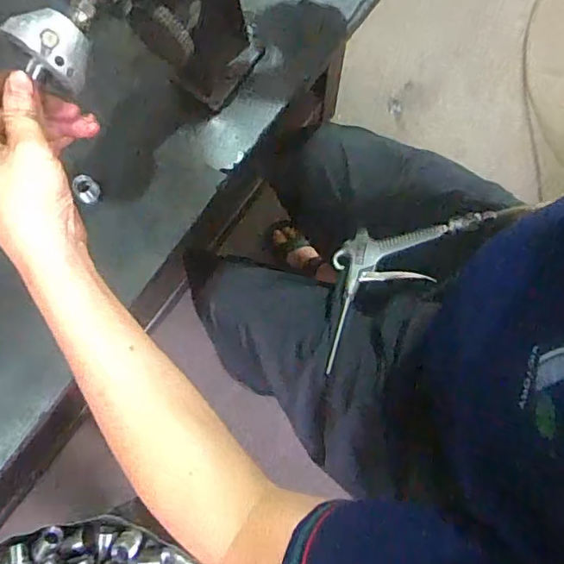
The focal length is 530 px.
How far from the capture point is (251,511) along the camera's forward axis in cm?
29.5

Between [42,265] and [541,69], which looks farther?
[541,69]

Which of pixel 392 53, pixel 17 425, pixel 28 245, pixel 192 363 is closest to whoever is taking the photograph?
pixel 28 245

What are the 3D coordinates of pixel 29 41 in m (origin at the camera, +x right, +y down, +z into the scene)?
(-0.146, -0.139, 0.305)

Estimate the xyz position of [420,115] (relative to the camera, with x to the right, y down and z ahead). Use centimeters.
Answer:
(31.2, -37.6, 118.7)

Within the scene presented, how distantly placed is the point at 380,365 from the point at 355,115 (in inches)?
29.92

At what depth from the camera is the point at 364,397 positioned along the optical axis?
0.557 m

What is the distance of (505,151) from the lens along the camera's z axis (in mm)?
1191

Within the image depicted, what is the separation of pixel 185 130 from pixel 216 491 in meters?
0.336

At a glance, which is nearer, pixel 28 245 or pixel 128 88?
pixel 28 245

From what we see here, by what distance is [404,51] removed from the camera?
3.782ft

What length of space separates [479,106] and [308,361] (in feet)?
2.887

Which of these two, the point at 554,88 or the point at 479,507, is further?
the point at 554,88

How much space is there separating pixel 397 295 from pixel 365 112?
2.333 ft

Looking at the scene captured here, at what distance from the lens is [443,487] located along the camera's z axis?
501mm

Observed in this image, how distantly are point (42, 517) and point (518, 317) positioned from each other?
2.380 feet

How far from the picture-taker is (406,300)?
0.582m

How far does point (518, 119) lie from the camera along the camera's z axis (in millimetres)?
1184

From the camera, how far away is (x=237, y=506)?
294mm

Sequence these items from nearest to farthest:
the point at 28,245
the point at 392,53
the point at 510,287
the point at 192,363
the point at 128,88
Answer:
the point at 28,245
the point at 128,88
the point at 510,287
the point at 192,363
the point at 392,53

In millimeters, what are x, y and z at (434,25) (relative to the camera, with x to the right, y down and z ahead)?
(328, -553, 1136)

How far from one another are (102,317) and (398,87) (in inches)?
40.90

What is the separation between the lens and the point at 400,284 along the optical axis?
0.586 m
